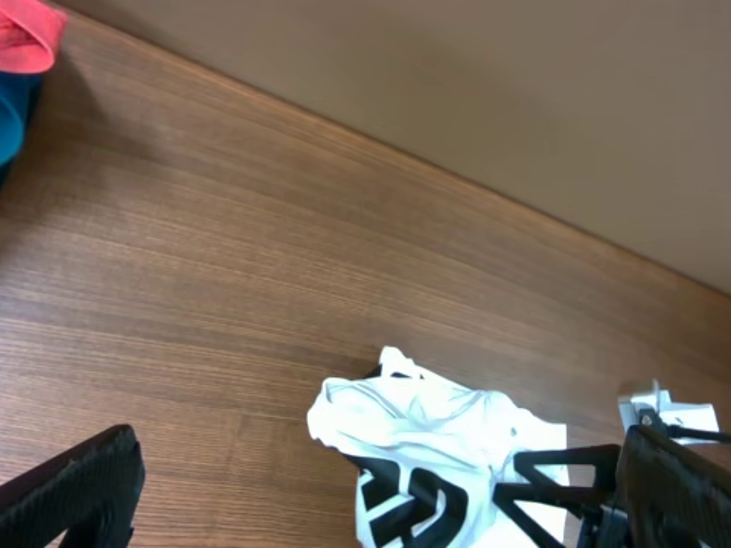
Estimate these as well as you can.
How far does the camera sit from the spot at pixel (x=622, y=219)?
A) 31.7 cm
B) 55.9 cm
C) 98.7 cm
B) 55.9 cm
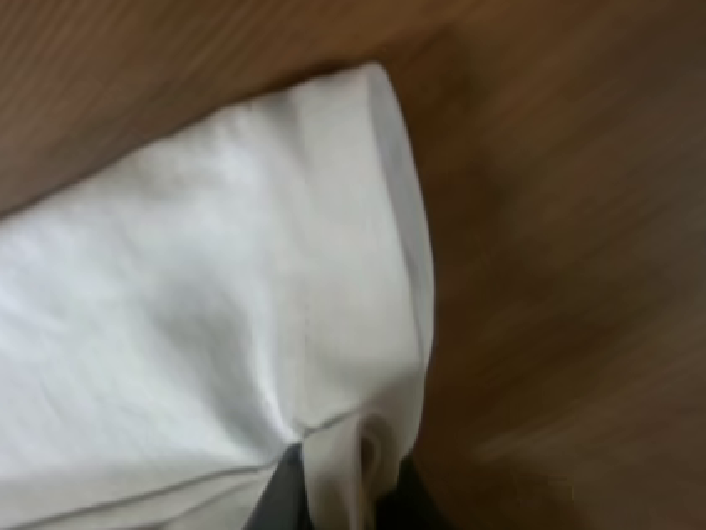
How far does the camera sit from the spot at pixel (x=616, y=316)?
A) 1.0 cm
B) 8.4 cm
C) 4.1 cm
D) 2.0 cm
B) 8.4 cm
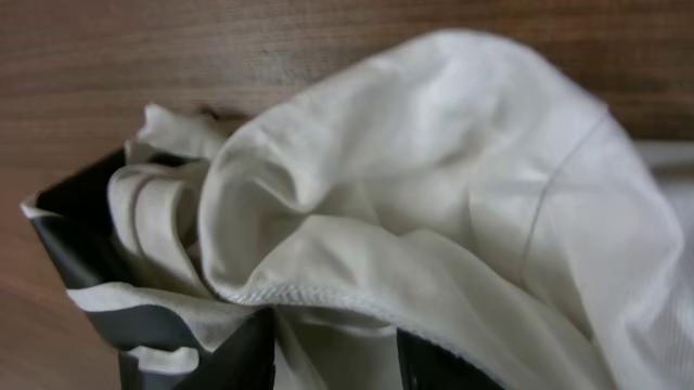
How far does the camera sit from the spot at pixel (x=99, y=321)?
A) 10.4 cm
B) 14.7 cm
A) 10.4 cm
